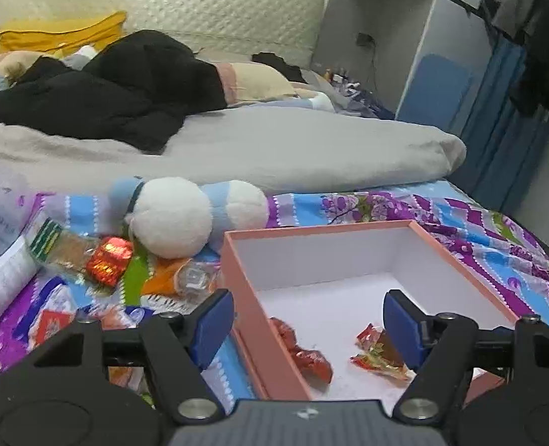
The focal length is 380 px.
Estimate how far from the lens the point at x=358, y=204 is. 77.9 centimetres
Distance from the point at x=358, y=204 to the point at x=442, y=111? 135.2 centimetres
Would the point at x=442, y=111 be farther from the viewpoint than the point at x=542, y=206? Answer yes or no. No
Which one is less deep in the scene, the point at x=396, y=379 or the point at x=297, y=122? The point at x=396, y=379
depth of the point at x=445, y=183 114.2 centimetres
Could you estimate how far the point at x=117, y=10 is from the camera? 150.9 centimetres
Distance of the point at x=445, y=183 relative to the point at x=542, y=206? 154.4 centimetres
